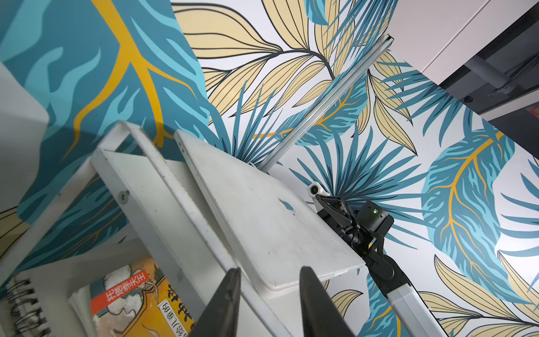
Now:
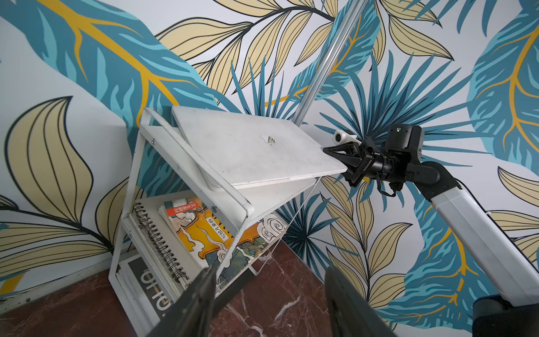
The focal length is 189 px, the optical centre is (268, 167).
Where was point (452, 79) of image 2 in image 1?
[414, 171]
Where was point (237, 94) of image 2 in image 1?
[233, 119]
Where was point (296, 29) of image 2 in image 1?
[309, 74]
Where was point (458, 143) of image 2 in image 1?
[410, 226]
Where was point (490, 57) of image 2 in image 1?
[441, 164]
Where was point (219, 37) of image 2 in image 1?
[247, 49]
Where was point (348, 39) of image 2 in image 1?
[338, 101]
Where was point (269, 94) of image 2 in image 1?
[261, 127]
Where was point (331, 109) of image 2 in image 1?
[309, 158]
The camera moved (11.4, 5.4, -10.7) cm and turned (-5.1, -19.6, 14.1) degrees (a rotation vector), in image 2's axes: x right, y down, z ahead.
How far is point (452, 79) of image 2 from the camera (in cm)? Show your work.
In image 1: (414, 171)
Lens distortion: small
Without the rotation = (414, 171) rotated by (5.1, 19.6, -14.1) degrees = (557, 89)
Disparity in x = 557 - 452 = 105 px
Pixels from centre = 557 - 268 = 289 px
Depth = (focal length * move right - pixels from centre * move ahead) / disparity = (189 * 11.4 - 289 * (-10.7)) / 105 = (2154.6 - (-3092.3)) / 105 = 5246.9 / 105 = 50.0 cm
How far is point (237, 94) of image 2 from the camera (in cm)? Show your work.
In image 1: (233, 119)
Lens distortion: small
Without the rotation = (233, 119) rotated by (5.1, 19.6, -14.1) degrees = (285, 104)
Disparity in x = 285 - 237 = 48 px
Pixels from centre = 285 - 268 = 17 px
Depth = (focal length * move right - pixels from centre * move ahead) / disparity = (189 * 11.4 - 17 * (-10.7)) / 48 = (2154.6 - (-181.9)) / 48 = 2336.5 / 48 = 48.7 cm
